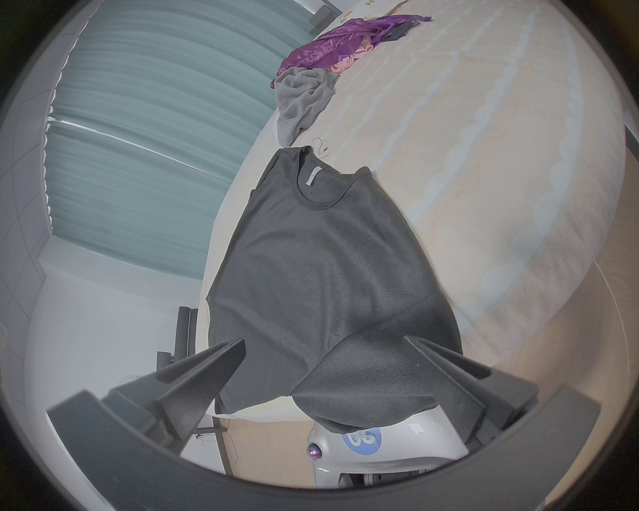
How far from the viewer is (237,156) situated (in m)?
1.40

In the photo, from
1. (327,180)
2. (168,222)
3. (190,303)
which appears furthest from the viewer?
(190,303)

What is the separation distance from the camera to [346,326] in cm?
13.4

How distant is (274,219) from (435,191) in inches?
10.60

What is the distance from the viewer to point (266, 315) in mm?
244

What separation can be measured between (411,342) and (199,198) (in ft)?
6.83

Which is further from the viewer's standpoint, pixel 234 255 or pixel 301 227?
pixel 234 255

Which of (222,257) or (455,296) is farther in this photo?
(222,257)

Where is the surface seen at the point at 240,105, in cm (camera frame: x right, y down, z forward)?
(-66.2, -126.6, 108.7)

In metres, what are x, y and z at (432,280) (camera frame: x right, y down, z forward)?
(0.073, 0.016, 0.098)

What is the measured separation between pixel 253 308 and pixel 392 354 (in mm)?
248

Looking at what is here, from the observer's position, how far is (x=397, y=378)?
9.0 centimetres

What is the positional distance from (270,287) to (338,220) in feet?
0.49

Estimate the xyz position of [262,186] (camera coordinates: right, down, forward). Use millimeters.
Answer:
(-142, -174, 406)

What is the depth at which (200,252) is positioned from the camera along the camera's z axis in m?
2.06

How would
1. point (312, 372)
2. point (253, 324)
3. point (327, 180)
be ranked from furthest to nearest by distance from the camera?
point (253, 324) → point (327, 180) → point (312, 372)

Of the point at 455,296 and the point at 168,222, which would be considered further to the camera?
the point at 168,222

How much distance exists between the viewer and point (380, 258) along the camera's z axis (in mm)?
130

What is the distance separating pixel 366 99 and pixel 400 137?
0.439 feet

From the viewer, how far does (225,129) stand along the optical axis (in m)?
1.19

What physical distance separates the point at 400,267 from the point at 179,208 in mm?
2184

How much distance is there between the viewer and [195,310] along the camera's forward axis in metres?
1.95

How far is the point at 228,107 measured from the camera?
1058 millimetres
